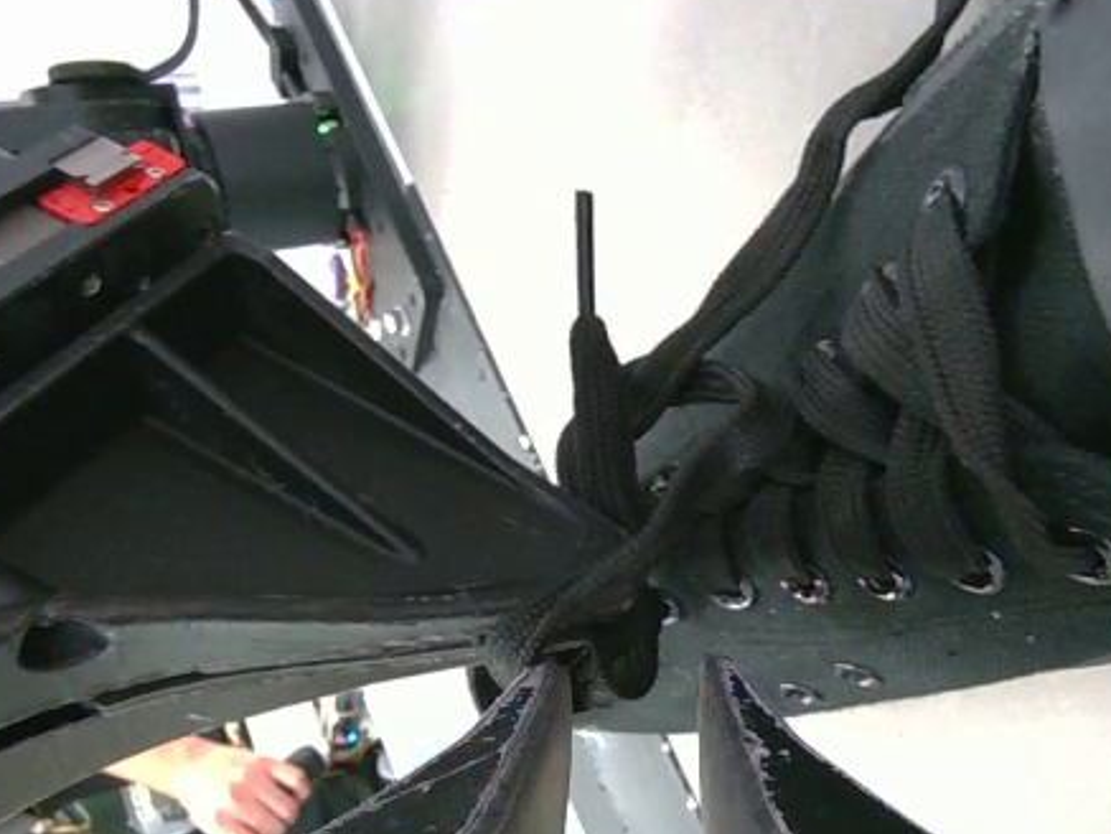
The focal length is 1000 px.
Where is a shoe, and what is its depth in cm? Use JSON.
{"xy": [1102, 380], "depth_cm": 10.6}
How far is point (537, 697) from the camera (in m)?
0.123
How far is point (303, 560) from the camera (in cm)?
13.6
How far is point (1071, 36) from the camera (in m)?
0.105
